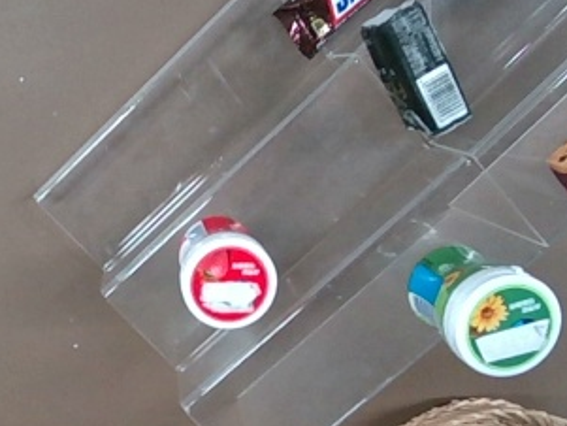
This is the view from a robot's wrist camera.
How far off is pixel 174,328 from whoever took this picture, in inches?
Its depth is about 22.4 inches.
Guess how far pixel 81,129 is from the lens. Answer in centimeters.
About 55.3 centimeters from the camera.
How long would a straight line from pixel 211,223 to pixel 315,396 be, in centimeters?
approx 18.1 centimeters
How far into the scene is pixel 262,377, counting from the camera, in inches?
That's 23.3 inches.
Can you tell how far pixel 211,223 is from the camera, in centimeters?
The camera is 43.5 centimeters from pixel 211,223.
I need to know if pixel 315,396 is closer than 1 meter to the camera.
Yes
